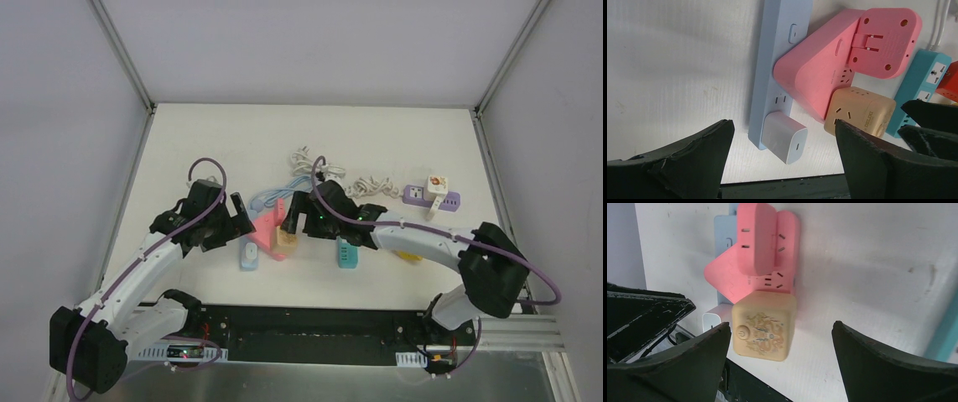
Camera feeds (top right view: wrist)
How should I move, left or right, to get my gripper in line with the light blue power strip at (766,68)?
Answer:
Easy: left.
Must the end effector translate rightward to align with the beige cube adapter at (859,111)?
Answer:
Yep
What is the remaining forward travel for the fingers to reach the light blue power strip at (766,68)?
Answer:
That'd be 6.1 cm.
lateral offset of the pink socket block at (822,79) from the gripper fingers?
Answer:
4.0 cm to the right, approximately.
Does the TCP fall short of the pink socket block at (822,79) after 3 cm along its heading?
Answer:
Yep
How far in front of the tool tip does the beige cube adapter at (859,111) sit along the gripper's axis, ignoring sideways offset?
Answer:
The beige cube adapter at (859,111): 3.2 cm.
